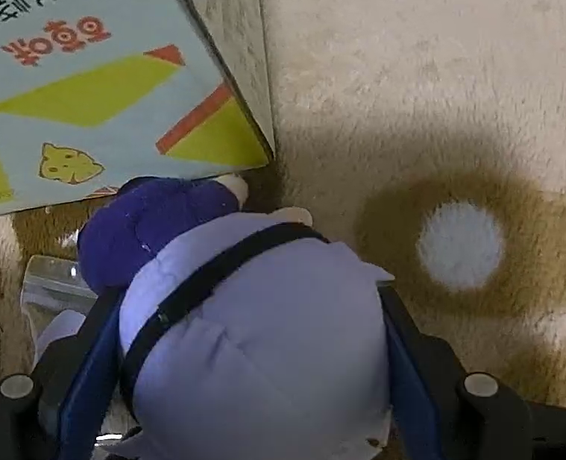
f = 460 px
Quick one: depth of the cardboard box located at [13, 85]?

The cardboard box located at [13, 85] sits 8.9 cm from the camera.

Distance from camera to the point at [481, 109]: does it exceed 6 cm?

Yes

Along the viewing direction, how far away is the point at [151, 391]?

In this image, the depth of the point at [151, 391] is roughly 9.1 cm.

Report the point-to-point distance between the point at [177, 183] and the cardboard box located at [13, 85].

The direct distance between the point at [177, 183] and the cardboard box located at [13, 85] works out to 5.6 cm.

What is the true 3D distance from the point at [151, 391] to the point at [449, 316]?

distance from the point at [151, 391] to the point at [449, 316] is roughly 8.6 cm

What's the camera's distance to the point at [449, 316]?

The point at [449, 316] lies at roughly 12.9 cm from the camera.

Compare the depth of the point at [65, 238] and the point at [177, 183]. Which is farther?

Of the point at [65, 238] and the point at [177, 183], the one with the larger depth is the point at [65, 238].

